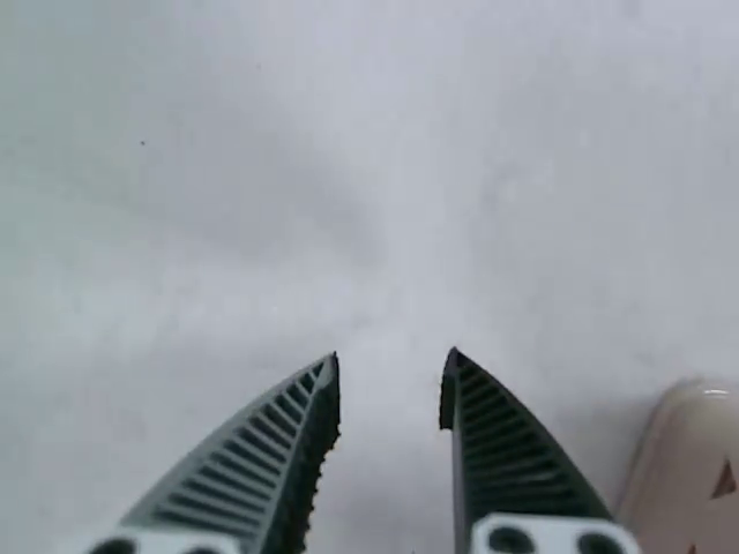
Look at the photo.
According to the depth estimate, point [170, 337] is 14.8 centimetres from the camera.
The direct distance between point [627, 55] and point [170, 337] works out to 14.7 centimetres.
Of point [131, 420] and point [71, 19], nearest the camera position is point [71, 19].
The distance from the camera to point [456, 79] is 14.1 centimetres.
